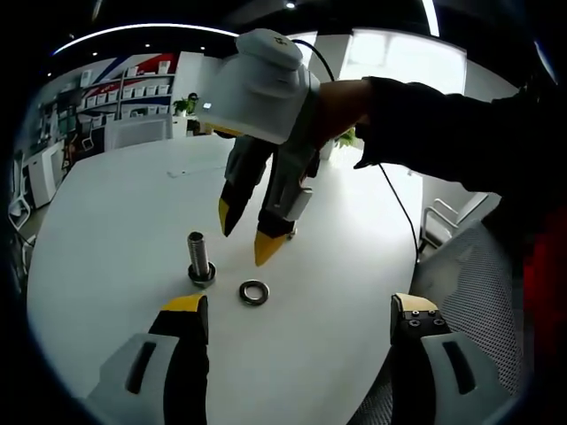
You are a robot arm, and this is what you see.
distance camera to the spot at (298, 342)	0.16 m
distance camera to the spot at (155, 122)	0.75 m
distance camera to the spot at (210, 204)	0.35 m
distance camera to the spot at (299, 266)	0.26 m
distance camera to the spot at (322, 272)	0.26 m
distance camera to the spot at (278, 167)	0.15 m
